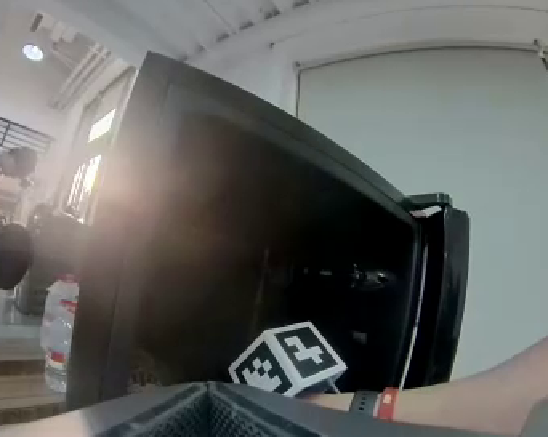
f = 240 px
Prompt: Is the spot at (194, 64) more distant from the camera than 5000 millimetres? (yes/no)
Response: no

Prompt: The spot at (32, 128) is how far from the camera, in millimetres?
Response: around 4529 millimetres

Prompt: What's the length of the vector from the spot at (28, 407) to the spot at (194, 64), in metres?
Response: around 3.137 metres

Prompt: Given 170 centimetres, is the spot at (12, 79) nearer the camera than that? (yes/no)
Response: no

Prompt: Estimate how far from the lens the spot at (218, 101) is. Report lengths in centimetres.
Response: around 17.1 centimetres

